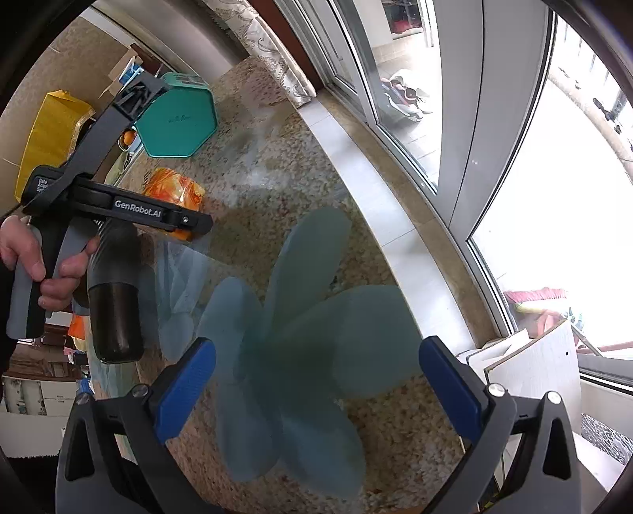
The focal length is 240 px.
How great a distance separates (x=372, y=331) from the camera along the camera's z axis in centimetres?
17.6

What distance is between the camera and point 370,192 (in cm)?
109.7

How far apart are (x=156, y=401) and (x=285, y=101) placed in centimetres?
32.5

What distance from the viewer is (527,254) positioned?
22.45 inches

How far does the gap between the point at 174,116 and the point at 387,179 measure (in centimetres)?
102.6

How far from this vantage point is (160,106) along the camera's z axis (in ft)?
0.62

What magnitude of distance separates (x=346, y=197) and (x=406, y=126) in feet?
3.38

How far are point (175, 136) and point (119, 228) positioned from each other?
0.14 meters

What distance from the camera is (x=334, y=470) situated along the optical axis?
16.2 centimetres

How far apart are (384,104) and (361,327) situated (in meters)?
1.06

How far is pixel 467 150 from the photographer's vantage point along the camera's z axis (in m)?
0.43

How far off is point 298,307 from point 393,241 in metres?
0.91

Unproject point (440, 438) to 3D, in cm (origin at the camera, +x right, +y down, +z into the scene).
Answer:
(9.5, 13.3, 13.8)

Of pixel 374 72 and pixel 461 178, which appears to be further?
pixel 374 72

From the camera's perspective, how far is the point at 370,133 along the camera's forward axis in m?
1.14

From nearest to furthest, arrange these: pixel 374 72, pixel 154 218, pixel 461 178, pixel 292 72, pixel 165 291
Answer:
pixel 154 218 < pixel 165 291 < pixel 461 178 < pixel 374 72 < pixel 292 72

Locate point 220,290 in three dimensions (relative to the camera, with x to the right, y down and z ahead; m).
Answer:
(-0.102, 0.022, 0.236)

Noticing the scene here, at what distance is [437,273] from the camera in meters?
0.94

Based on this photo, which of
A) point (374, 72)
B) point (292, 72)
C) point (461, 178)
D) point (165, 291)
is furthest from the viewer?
point (292, 72)

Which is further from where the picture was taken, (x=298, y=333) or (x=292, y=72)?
(x=292, y=72)

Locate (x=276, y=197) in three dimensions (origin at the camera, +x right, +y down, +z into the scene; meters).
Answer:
(-0.041, -0.069, 0.229)

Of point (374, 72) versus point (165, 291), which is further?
point (374, 72)

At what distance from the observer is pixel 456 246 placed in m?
0.91
